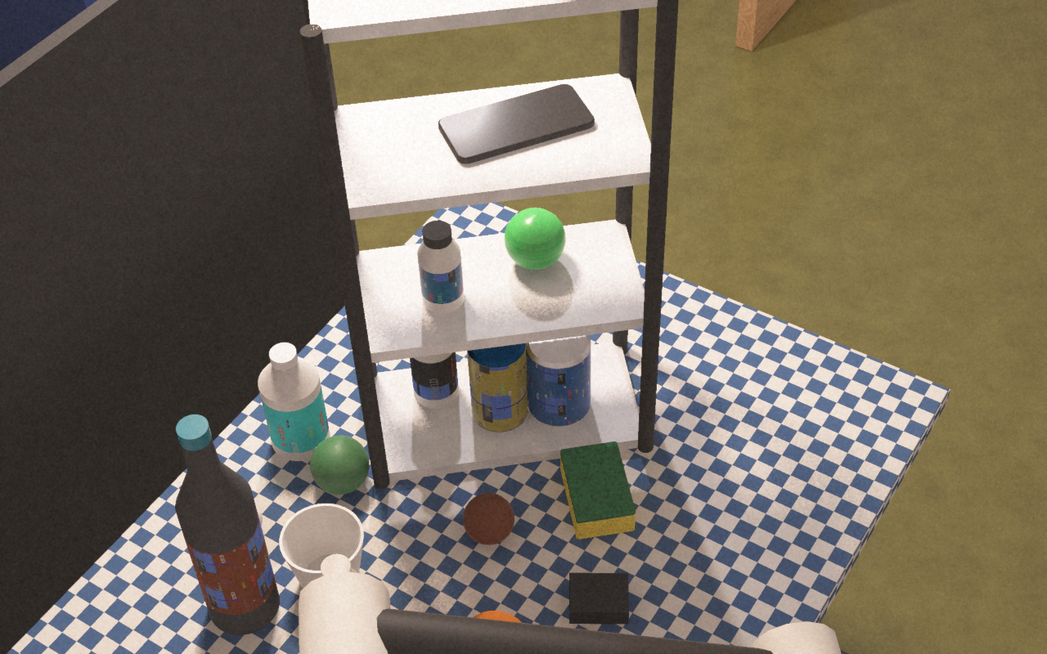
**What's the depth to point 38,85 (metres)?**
1.63 m.

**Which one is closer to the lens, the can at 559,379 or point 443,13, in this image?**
Point 443,13.

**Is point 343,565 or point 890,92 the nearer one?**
Point 343,565.

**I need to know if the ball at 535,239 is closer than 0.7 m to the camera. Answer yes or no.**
No.

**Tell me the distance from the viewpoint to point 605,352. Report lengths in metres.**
1.85 m.

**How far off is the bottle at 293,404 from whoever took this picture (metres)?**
1.69 m.

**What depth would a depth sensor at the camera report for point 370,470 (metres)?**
1.75 m.

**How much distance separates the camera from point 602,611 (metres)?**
1.59 m.

